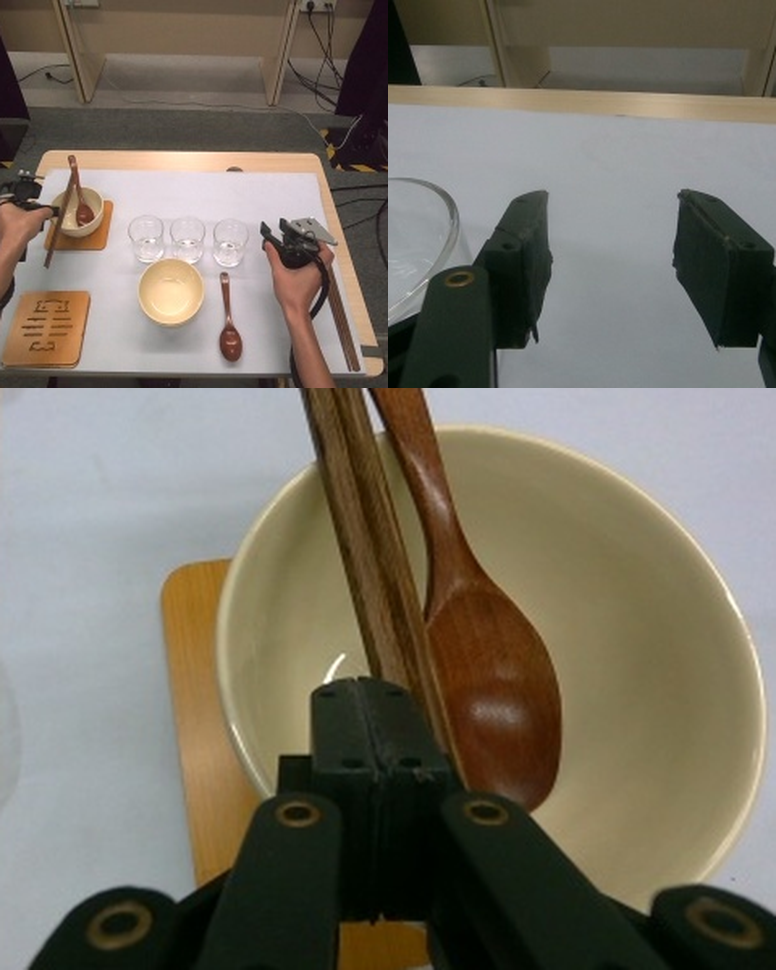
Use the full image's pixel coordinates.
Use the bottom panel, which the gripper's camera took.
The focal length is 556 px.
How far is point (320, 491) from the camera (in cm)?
13.7
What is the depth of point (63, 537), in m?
0.199
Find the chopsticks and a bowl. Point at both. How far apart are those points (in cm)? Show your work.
Chopsticks: pixel (358, 519), depth ≈ 11.0 cm
Bowl: pixel (652, 634), depth ≈ 14.4 cm
Difference across the image ≈ 8.2 cm
Depth difference = 14.4 - 11.0 = 3.4 cm
Total distance = √(difference across the image² + depth difference²) = √(8.2² + 3.4²) = 8.9 cm
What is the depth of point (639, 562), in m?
0.142
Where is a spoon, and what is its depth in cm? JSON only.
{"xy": [483, 657], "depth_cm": 14.7}
